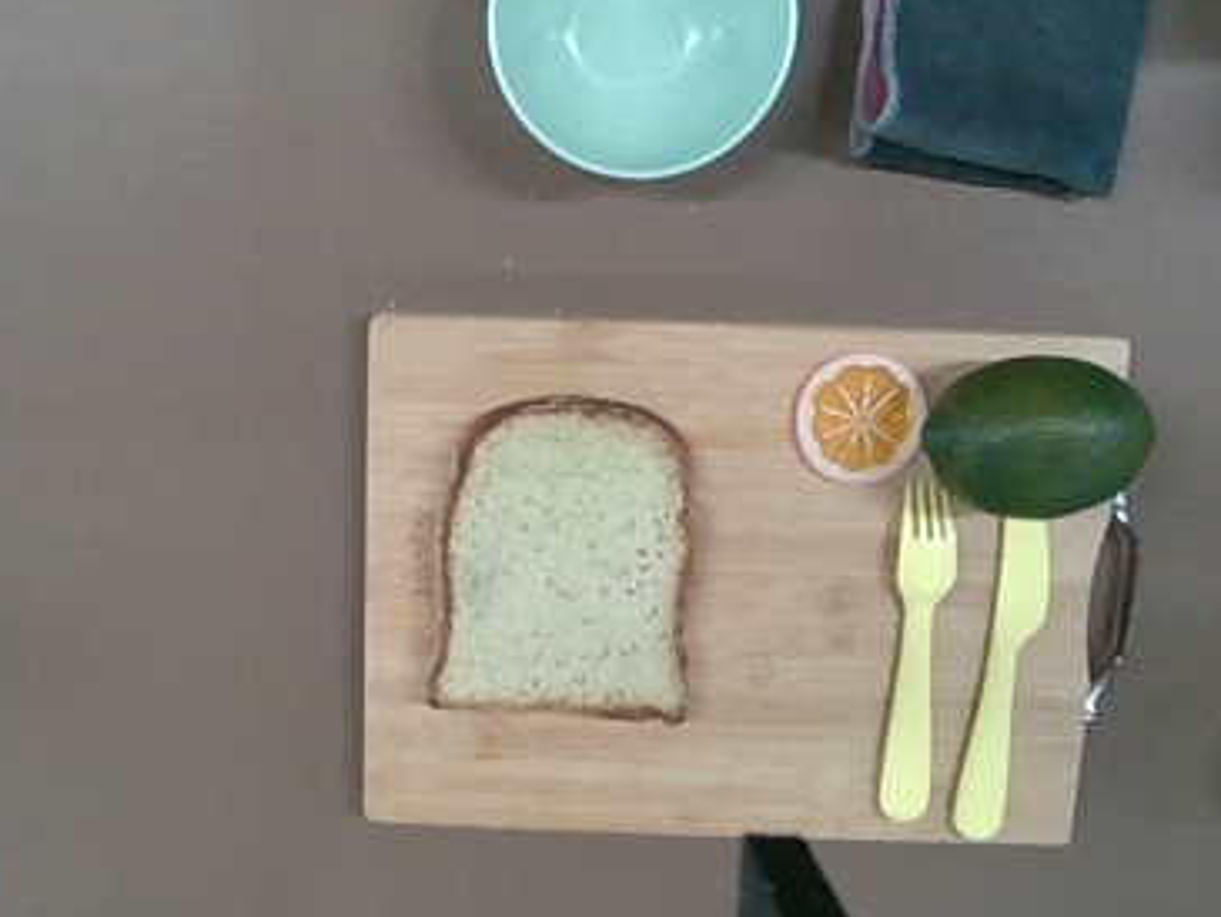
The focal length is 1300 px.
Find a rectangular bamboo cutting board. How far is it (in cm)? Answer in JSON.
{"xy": [794, 614], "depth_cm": 58.4}
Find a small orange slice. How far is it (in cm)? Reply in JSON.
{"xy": [861, 406], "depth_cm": 56.2}
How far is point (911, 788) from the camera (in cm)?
59.2
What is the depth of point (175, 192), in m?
0.577
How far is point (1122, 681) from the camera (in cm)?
59.5
